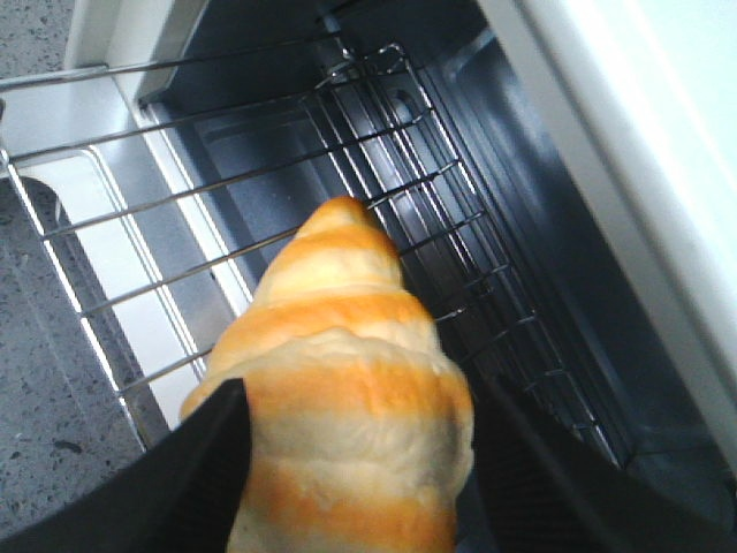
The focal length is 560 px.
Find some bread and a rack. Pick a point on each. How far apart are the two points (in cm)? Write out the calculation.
Bread: pixel (362, 414), depth ≈ 13.0 cm
Rack: pixel (389, 150), depth ≈ 29.3 cm
Offset across the image ≈ 9.4 cm
Depth offset = 29.3 − 13.0 = 16.3 cm
Total distance = √(offset across the image² + depth offset²) = √(9.4² + 16.3²) = 18.8 cm
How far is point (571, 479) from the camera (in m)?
0.076
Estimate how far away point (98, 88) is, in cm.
21.3
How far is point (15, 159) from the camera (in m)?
0.180
